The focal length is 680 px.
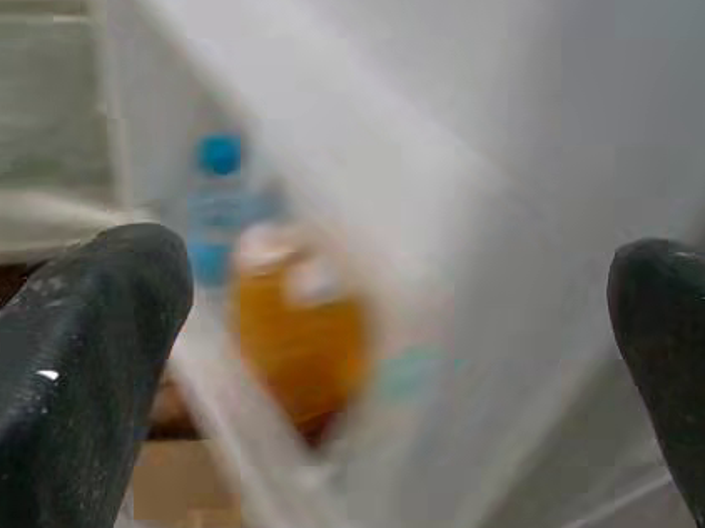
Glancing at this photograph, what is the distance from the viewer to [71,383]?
65 mm

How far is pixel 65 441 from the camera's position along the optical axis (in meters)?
0.065

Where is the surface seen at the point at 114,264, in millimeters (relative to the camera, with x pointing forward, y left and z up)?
(79, 28, 0)

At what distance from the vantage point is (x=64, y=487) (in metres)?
0.066

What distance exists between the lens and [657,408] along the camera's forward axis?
0.091 m

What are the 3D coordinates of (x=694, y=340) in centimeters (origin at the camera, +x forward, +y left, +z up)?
(8.0, -4.0, -0.9)

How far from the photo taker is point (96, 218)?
0.745 m

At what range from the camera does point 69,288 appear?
72mm

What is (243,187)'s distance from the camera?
476mm

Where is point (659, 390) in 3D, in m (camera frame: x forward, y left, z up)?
(0.090, -0.041, -0.017)

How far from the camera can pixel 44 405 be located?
6.1 centimetres

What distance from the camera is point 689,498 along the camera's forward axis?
0.276ft

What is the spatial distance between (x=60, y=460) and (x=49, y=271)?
2.2cm
